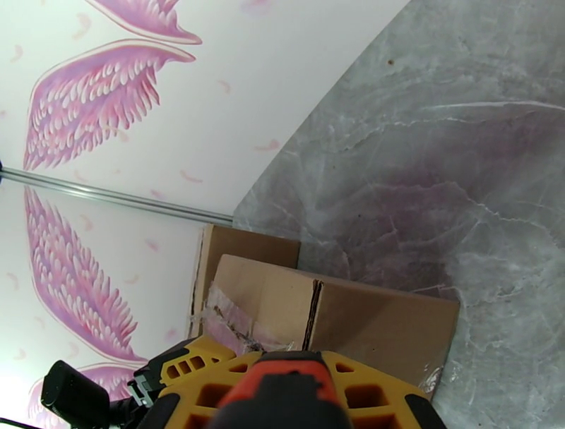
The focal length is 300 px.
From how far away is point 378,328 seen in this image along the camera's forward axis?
0.166 meters

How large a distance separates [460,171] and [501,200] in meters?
0.059

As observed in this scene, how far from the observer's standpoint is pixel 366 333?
16.2 centimetres

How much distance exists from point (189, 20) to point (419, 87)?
379 millimetres

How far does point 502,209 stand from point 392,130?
0.197m

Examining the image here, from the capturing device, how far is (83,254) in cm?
76.3

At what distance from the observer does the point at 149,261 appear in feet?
2.819

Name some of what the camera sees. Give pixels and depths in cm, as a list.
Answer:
- knife handle (282, 392): 6.4 cm
- box (381, 329): 16.8 cm

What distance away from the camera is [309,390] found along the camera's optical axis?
2.59 inches

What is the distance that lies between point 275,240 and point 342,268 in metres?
0.149

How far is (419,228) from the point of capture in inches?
11.86

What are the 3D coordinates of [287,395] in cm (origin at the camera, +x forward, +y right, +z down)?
(6.3, -0.1, 4.4)

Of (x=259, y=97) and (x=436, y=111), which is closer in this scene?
(x=436, y=111)

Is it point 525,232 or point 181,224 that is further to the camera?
point 181,224

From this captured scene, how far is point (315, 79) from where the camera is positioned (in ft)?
1.721

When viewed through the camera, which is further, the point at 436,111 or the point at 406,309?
the point at 436,111

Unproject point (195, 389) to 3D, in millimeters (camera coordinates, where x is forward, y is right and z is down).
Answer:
(64, -24, 45)

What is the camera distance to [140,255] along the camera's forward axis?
85.4 cm
